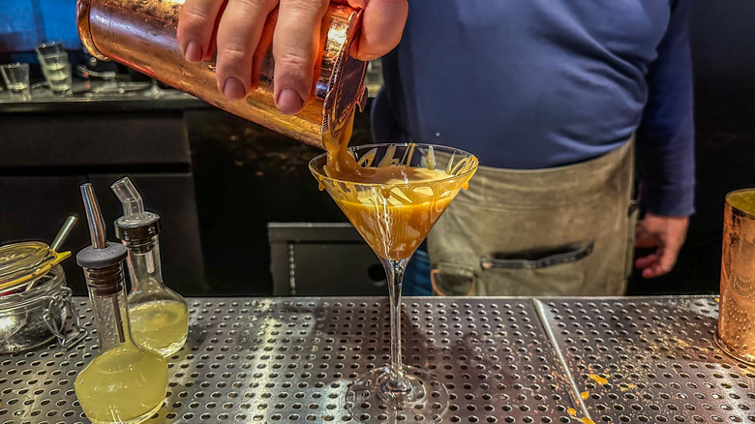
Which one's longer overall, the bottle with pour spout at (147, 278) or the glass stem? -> bottle with pour spout
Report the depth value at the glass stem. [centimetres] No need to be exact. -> 66
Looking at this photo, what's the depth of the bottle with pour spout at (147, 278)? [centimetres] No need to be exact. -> 70
